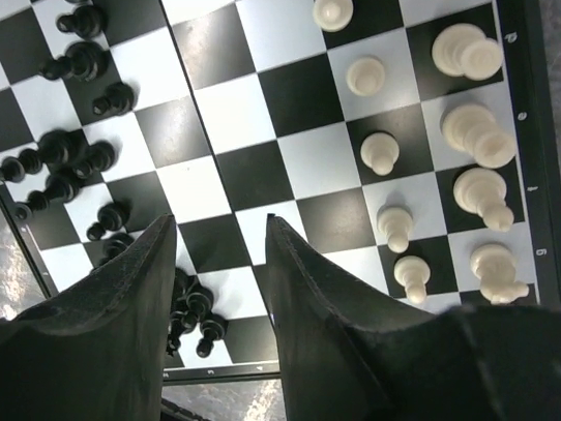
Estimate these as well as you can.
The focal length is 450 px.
Q1. If the camera had to dodge the black pawn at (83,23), which way should it dodge, right or left?
a) right b) left
A1. a

Q2. Moving the black pawn away from the photo's centre by pushing: which side is the pusher on, right or left?
a) right b) left
A2. a

